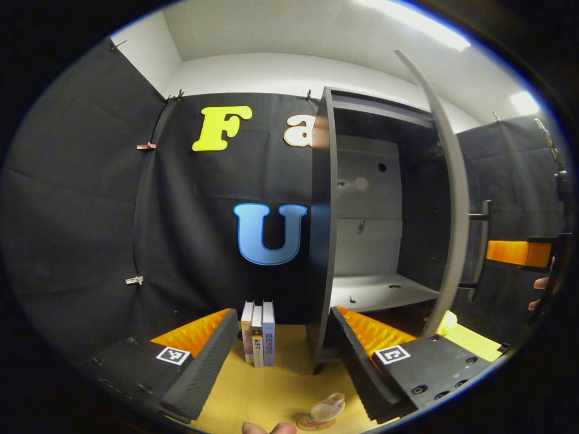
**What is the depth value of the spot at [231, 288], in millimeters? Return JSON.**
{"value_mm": 812}

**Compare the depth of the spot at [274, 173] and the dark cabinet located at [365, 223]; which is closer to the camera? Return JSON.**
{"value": "dark cabinet located at [365, 223]"}

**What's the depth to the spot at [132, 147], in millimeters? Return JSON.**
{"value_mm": 618}

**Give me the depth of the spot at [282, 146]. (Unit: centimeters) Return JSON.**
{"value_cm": 88.5}

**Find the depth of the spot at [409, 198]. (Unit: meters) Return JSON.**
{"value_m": 0.637}

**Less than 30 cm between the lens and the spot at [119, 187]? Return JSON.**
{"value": false}

